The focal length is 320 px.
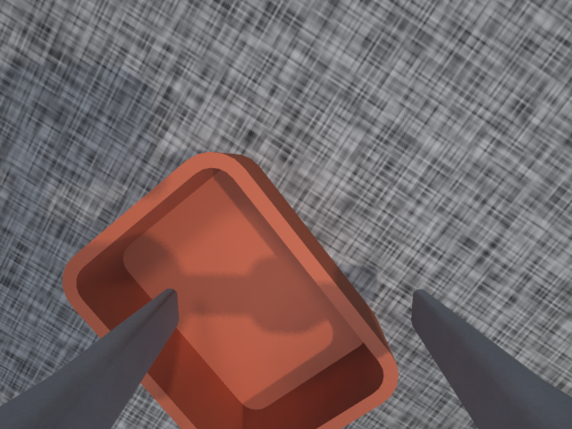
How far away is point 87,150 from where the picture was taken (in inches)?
6.24

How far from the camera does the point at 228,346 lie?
16.8cm

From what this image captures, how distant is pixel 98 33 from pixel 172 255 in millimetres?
109

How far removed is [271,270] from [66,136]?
0.395 feet

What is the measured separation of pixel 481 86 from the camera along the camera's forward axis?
0.142 metres

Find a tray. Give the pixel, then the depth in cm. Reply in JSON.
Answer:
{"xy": [236, 304], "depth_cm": 16.4}

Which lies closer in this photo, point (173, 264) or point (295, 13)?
point (295, 13)

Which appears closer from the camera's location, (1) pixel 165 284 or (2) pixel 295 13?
(2) pixel 295 13

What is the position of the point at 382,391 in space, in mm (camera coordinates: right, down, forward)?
(39, 71, 129)

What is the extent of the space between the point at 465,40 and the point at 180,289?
17.6 centimetres

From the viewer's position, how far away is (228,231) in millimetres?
157

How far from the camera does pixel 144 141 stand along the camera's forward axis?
0.512ft

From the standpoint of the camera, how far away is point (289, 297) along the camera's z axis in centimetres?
16.1

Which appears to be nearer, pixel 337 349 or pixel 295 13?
pixel 295 13

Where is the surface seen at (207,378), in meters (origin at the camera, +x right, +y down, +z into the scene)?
(-0.040, 0.083, 0.164)

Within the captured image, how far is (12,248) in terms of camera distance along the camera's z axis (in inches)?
6.70

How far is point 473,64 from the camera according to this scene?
0.462 feet

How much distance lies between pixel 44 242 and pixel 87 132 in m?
0.063
